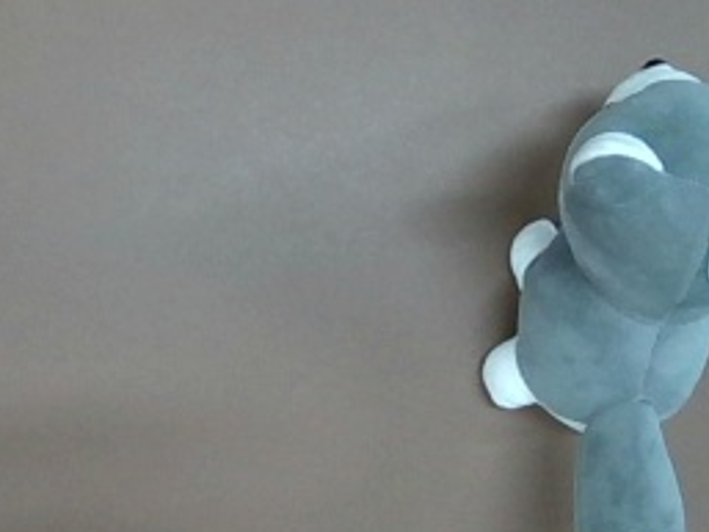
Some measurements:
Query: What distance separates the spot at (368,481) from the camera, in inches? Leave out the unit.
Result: 25.7
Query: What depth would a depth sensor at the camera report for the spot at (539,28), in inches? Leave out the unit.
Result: 26.3
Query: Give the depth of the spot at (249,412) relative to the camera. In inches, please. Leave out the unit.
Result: 25.2
